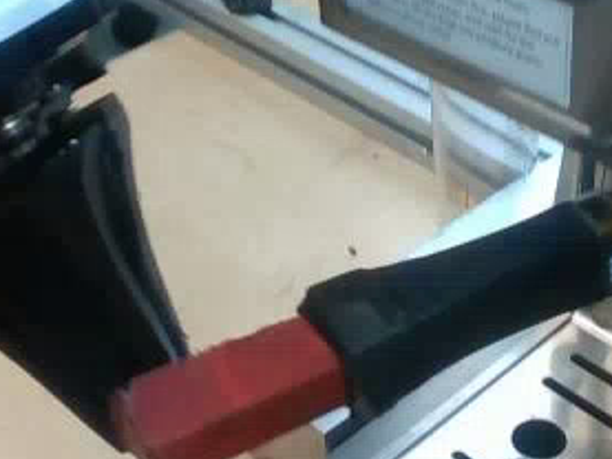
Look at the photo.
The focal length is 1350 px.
(1) From the camera's point of view, is the surface at <575, 34> more than 600 millimeters away? (Y/N)
Solution: N.
(2) Does the surface at <140, 58> appear closer to the camera than the surface at <354, 374> in this picture? (Y/N)
Solution: N.
(3) I wonder if the surface at <352, 212> is further away from the camera than the surface at <584, 65>. (Y/N)
Solution: Y.
(4) How far away from the viewer does the surface at <294, 199> sit? (in mm) Digits only.
Solution: 666
(5) what is distance of the surface at <423, 168> to the camera
(in mm) Digits only.
Solution: 679
